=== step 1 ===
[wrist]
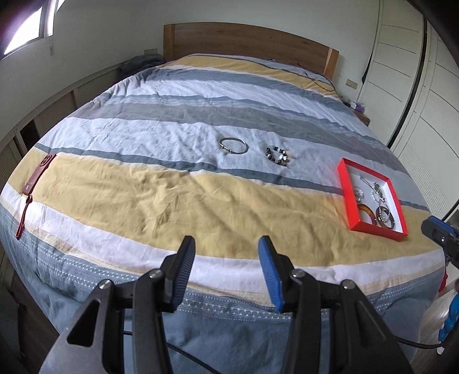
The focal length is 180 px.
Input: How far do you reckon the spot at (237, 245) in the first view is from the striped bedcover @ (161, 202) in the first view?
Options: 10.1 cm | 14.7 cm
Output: 14.7 cm
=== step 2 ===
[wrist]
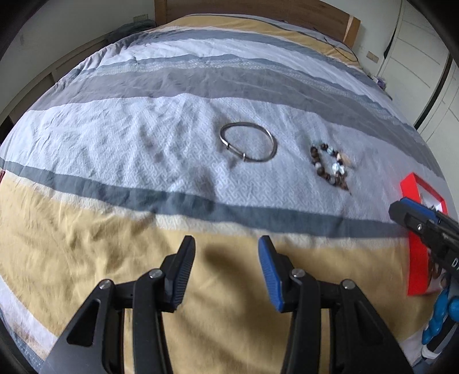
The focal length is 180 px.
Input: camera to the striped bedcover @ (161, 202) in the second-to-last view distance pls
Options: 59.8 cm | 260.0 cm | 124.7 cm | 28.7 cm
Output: 28.7 cm
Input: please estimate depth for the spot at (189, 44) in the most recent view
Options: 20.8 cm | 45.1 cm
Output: 45.1 cm
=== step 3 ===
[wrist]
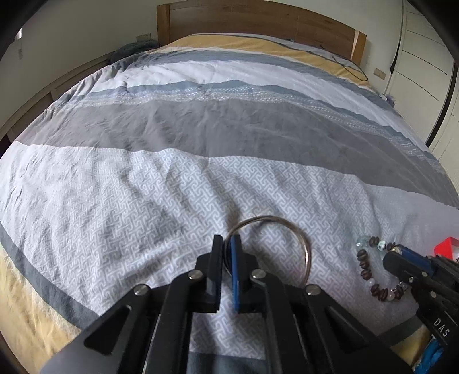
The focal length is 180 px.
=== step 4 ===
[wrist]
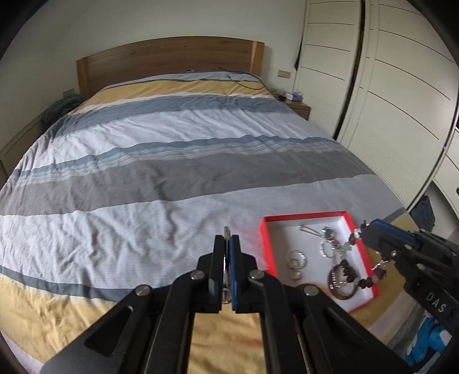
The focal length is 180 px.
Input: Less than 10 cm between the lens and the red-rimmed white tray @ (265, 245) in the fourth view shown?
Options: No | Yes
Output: No
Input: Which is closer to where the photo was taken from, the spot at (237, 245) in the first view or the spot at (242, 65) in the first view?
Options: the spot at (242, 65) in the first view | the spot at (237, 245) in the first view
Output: the spot at (237, 245) in the first view
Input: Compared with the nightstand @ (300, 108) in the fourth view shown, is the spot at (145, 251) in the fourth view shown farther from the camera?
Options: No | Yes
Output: No
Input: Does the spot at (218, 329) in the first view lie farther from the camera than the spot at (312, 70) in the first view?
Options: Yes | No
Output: No
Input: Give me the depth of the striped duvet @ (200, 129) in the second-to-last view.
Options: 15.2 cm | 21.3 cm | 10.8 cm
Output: 21.3 cm
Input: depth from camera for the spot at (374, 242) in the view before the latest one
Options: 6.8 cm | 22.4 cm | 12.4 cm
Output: 12.4 cm
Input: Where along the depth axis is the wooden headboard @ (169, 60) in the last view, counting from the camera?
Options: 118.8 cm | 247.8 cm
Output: 118.8 cm
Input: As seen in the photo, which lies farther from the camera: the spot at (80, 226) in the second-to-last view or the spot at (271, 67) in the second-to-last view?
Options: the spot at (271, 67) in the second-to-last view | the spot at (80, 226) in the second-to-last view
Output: the spot at (271, 67) in the second-to-last view
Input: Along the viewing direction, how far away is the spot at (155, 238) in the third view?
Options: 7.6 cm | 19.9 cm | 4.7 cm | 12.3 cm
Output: 12.3 cm
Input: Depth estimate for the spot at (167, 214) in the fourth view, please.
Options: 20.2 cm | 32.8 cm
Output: 32.8 cm
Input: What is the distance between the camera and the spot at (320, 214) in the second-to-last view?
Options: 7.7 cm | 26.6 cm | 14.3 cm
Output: 14.3 cm
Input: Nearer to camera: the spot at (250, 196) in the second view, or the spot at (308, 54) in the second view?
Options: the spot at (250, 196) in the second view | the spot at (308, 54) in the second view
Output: the spot at (250, 196) in the second view
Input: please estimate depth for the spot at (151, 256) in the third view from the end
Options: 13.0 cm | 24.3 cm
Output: 13.0 cm
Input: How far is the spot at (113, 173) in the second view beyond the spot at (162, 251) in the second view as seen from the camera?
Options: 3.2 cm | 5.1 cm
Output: 3.2 cm
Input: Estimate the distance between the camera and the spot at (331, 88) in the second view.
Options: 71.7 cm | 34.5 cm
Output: 34.5 cm
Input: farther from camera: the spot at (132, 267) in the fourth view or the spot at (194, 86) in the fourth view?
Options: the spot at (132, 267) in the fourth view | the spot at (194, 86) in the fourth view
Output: the spot at (194, 86) in the fourth view
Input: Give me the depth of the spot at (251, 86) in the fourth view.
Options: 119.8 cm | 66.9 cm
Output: 119.8 cm
